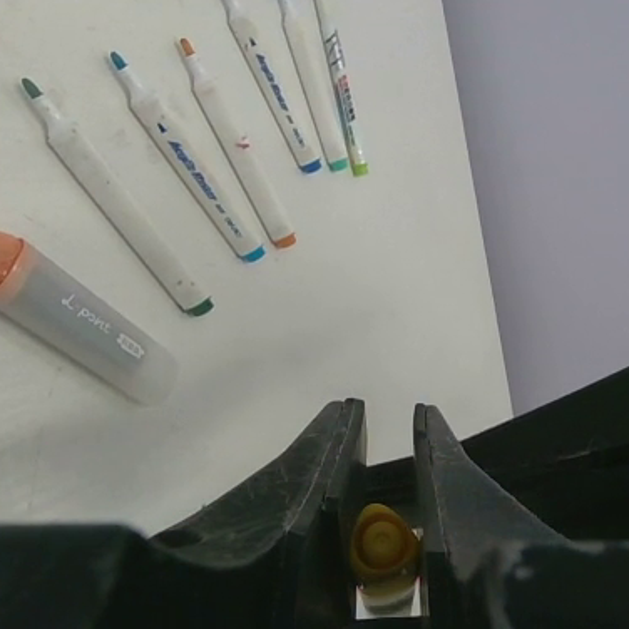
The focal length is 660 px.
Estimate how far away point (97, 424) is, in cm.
24.1
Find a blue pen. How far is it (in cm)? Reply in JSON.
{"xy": [144, 104], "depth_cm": 27.0}
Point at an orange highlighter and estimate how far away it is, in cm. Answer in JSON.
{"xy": [7, 271], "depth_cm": 20.2}
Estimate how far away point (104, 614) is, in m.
0.034
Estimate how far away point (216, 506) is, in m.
0.088
